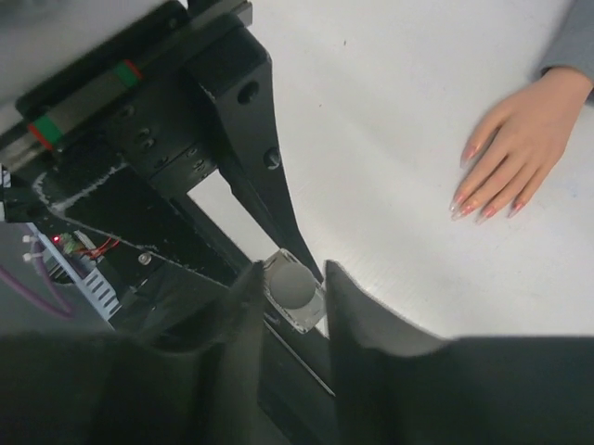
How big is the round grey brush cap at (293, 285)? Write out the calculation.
Physical size ≈ 1.9 cm
Edges: (277, 302), (309, 270)
Size in pixels = √((309 − 277)² + (302 − 270)²) = 45 px
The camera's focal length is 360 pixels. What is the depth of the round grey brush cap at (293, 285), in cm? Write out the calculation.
Distance from the camera = focal length × physical size ÷ size in pixels = 360 × 1.9 ÷ 45 = 15.2 cm
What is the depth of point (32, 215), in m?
0.310
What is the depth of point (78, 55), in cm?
9.0
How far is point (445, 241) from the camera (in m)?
0.395
